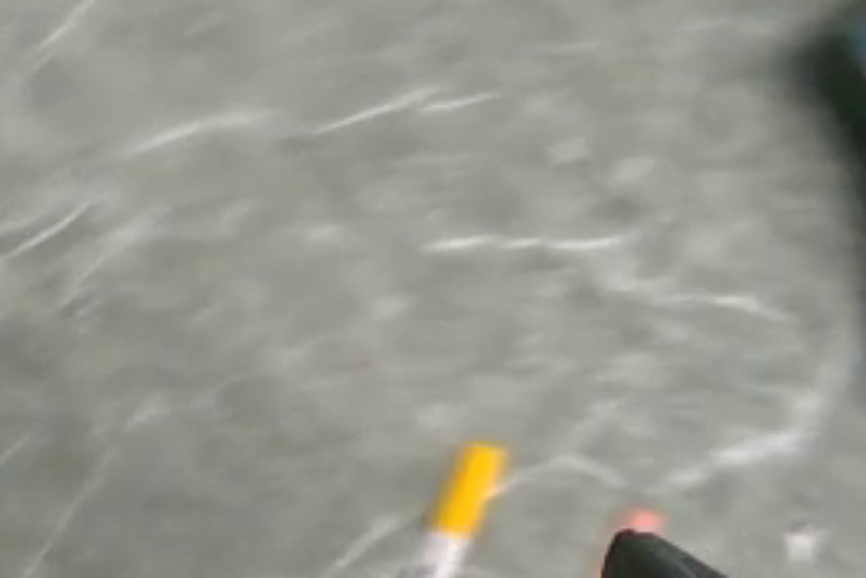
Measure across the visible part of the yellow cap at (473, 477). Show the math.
True span ≈ 3.0 cm
Edges: (449, 533), (488, 446)
Span in pixels = √((488 − 449)² + (533 − 446)²) = 95 px
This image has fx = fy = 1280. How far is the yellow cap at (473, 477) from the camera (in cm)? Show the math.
Depth = focal length × true span ÷ span in pixels = 1280 × 3.0 ÷ 95 = 40.4 cm
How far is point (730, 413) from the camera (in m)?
0.46
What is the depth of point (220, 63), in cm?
35.9
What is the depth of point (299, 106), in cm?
37.2
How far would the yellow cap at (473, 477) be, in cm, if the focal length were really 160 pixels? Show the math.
Depth = focal length × true span ÷ span in pixels = 160 × 3.0 ÷ 95 = 5.1 cm
